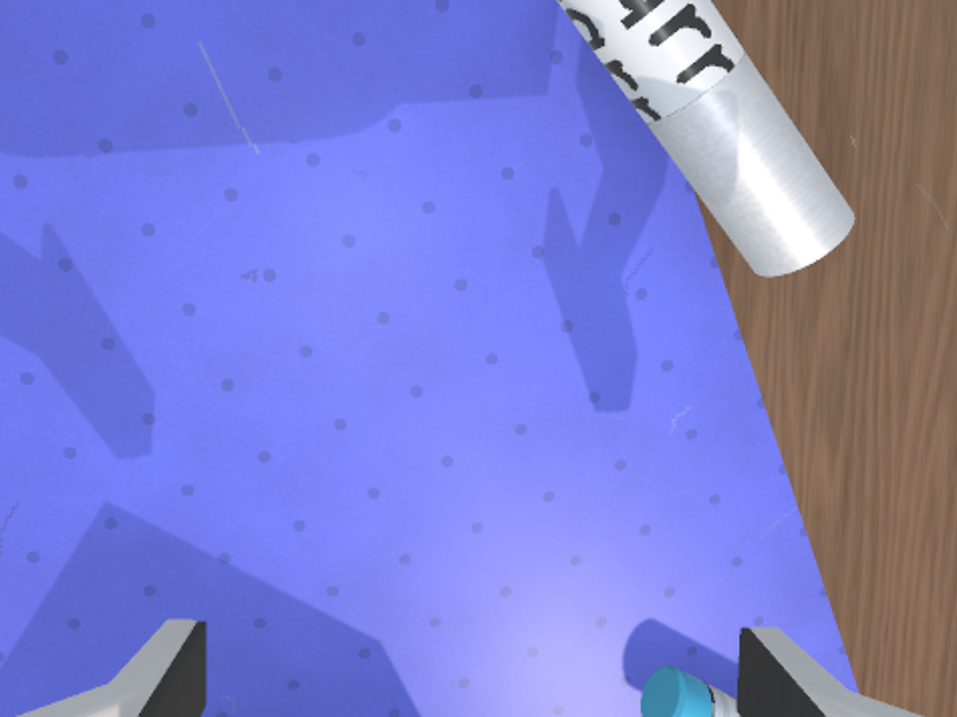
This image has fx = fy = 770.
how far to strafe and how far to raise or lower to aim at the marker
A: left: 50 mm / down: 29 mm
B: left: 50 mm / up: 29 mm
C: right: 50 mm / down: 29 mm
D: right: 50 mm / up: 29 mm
C
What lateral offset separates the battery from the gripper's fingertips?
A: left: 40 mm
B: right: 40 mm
B
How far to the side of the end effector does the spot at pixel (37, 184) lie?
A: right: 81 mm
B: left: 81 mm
B
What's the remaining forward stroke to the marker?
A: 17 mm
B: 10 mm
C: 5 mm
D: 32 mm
D
